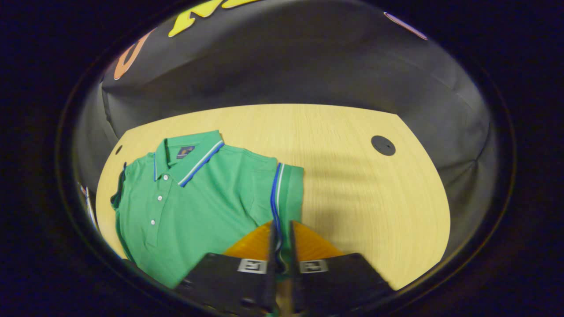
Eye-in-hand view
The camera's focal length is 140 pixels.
If I'm looking through this camera, how far away is pixel (277, 200)?
Options: 4.0 cm | 32.9 cm | 8.1 cm | 16.3 cm
Answer:
16.3 cm
Would you say pixel (167, 190) sits under 30 cm away from the camera?
Options: Yes | No
Answer:
Yes
What's the distance to pixel (250, 128) from the camera position?
Options: 8.6 cm | 14.9 cm | 25.6 cm
Answer:
25.6 cm
Estimate, in the real 3D scene, the distance from pixel (205, 88) to pixel (376, 231).
Options: 48.9 cm | 87.5 cm | 27.4 cm
Answer:
48.9 cm
Please report the distance between the lens and pixel (204, 155).
Options: 20.6 cm | 11.7 cm | 6.7 cm
Answer:
20.6 cm
how far away is pixel (195, 172) from the camera in this shot
Options: 18.8 cm | 5.0 cm | 9.7 cm
Answer:
18.8 cm
For this image, determine the depth of pixel (376, 231).
Options: 12.3 cm | 7.7 cm | 4.7 cm
Answer:
12.3 cm
distance from pixel (167, 190) to pixel (250, 128)?
Options: 64.2 cm | 115.5 cm | 19.8 cm | 35.7 cm
Answer:
19.8 cm
